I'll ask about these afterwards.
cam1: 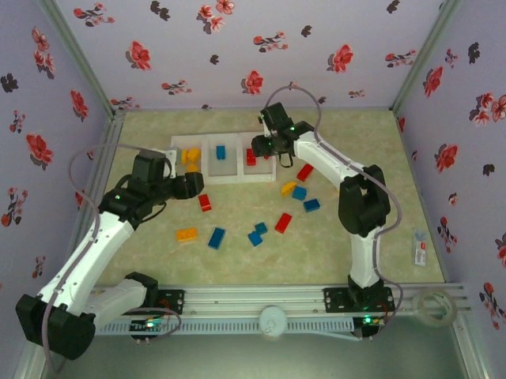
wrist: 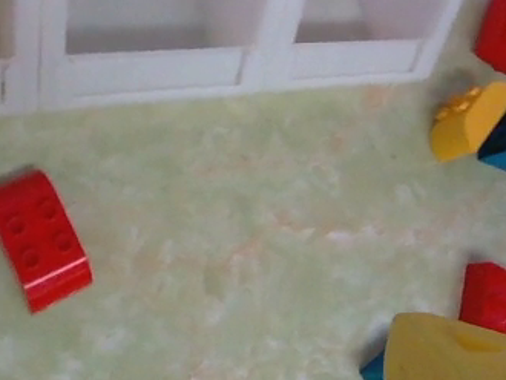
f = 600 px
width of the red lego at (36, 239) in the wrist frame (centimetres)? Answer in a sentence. The red lego at (36, 239) in the wrist frame is approximately 3.3 cm in width.
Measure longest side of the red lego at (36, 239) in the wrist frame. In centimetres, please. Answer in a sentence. At full length, the red lego at (36, 239) in the wrist frame measures close to 6.2 cm.
